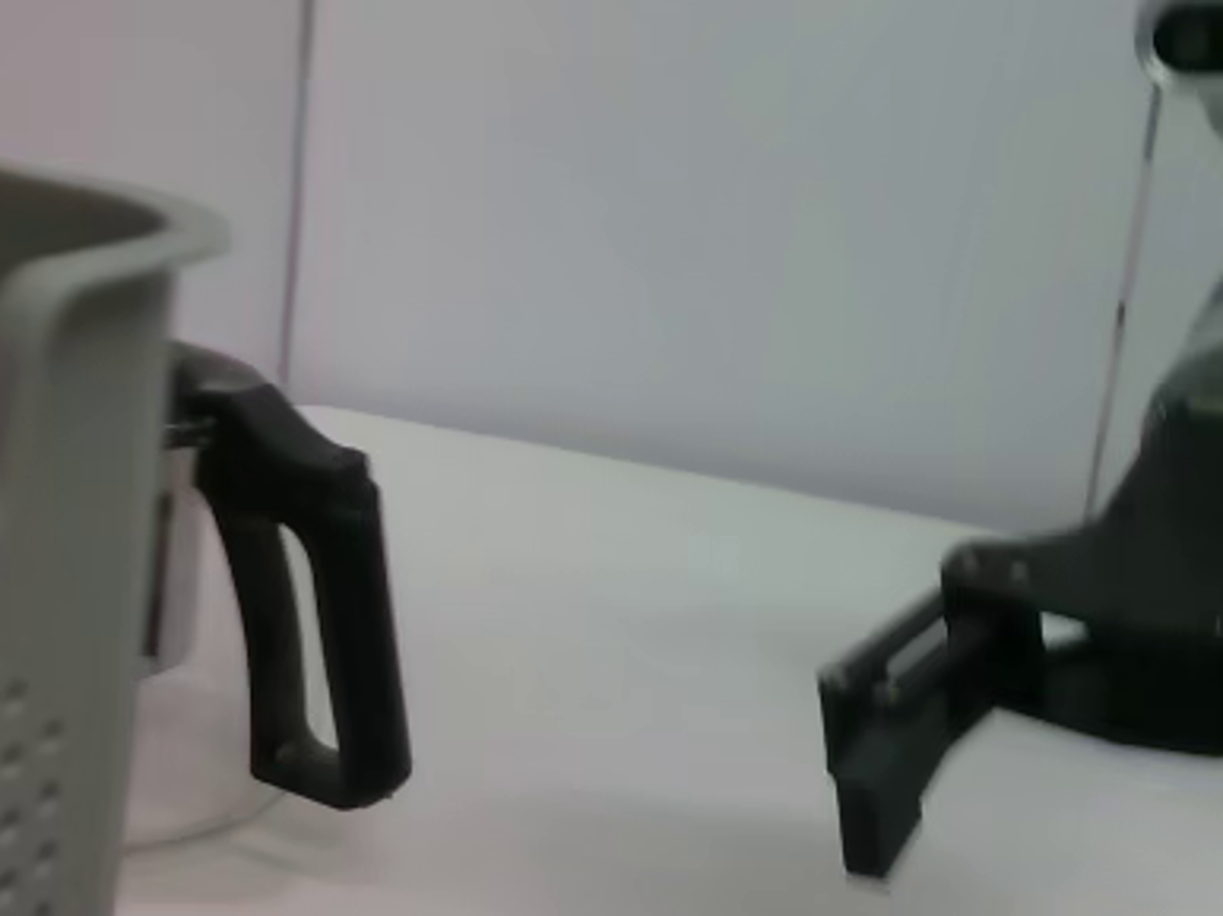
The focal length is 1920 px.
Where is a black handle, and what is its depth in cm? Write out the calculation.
Position in the image: (267, 473)
Endpoints: (259, 374), (353, 805)
Size in the image = √((353 − 259)² + (805 − 374)²) = 441 px
True size ≈ 11.2 cm
Distance from the camera = focal length × true size ÷ size in the image = 1920 × 11.2 ÷ 441 = 48.8 cm
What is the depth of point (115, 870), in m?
0.326
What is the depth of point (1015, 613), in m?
0.366
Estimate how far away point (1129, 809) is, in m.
0.606
